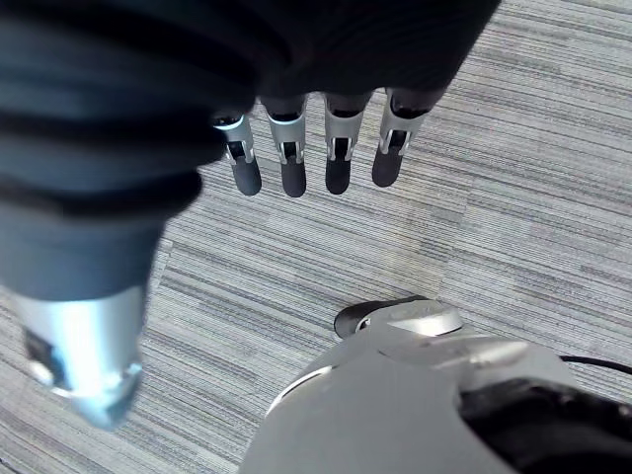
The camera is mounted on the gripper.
depth of pixel (355,358) - 17 cm
depth at pixel (181,173) - 7 cm
which farther pixel (57,247) or pixel (592,379) - Pixel (592,379)
pixel (199,332) distance from lens - 61 cm
foreground pick, pixel (328,308) vs pixel (300,50) - Pixel (300,50)
